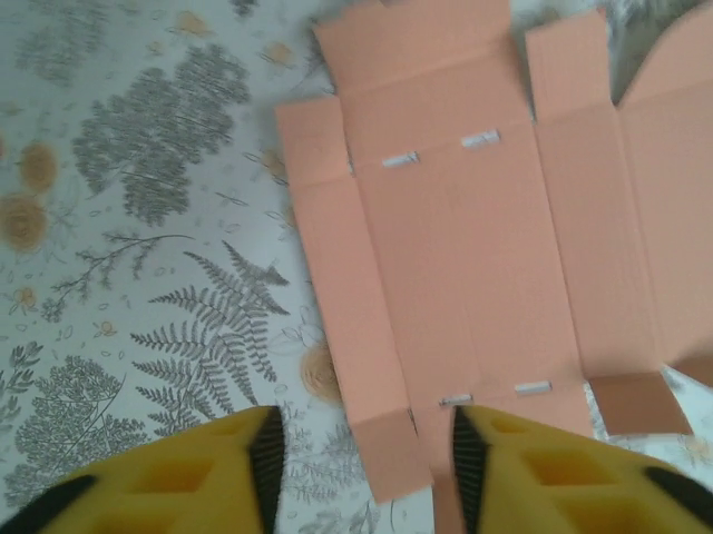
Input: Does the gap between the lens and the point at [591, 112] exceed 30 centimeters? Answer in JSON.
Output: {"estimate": false}
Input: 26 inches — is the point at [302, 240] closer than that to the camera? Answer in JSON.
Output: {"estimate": true}
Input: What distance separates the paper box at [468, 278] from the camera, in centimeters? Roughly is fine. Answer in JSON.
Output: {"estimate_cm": 25}
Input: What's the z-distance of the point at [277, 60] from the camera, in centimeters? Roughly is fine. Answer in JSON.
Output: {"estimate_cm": 25}
